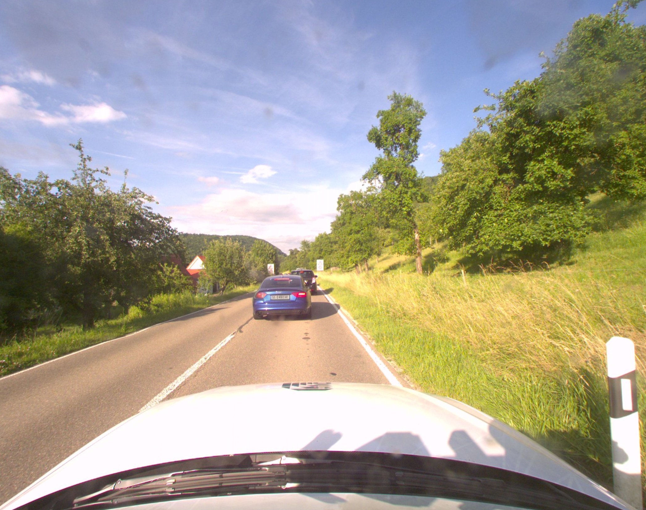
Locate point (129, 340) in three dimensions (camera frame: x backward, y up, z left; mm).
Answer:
(-6765, -2005, 4604)

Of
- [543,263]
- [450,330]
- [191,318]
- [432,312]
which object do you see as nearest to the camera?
[450,330]

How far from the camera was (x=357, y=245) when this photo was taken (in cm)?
2784

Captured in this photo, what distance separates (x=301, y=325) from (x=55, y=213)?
10878 millimetres

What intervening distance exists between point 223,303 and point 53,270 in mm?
7320

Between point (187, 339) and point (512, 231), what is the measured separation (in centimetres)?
1022

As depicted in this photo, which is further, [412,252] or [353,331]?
[412,252]

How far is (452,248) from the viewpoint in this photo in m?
13.3

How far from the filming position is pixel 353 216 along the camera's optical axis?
29360mm

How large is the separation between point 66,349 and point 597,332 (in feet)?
28.7

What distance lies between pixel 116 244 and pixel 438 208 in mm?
13746

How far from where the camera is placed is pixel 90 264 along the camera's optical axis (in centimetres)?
1147

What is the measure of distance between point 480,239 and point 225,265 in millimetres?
26309

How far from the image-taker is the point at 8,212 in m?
9.57

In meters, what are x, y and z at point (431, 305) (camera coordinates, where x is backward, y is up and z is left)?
(-7.79, -1.28, -2.70)

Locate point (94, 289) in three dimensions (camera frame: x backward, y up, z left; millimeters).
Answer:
(-11977, -1433, 9650)

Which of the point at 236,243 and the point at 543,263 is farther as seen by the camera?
the point at 236,243

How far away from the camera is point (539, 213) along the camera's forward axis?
32.8 ft

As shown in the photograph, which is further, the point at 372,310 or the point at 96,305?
the point at 96,305

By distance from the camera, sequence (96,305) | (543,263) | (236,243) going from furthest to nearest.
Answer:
(236,243)
(543,263)
(96,305)

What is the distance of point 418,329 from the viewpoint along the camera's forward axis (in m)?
6.61

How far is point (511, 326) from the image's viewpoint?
4389mm

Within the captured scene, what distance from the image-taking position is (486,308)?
5.94 meters
